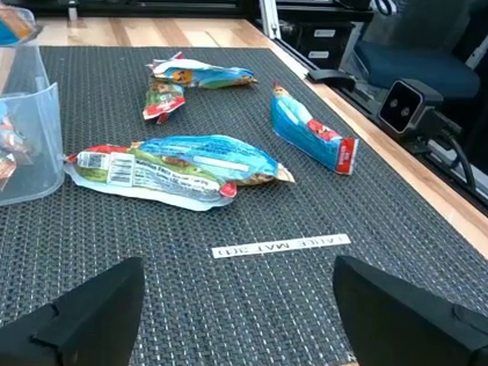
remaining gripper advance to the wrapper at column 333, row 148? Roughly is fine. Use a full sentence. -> The forward offset of the wrapper at column 333, row 148 from the gripper's fingertips along the tool axis is 23 centimetres.
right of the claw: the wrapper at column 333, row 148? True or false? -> True
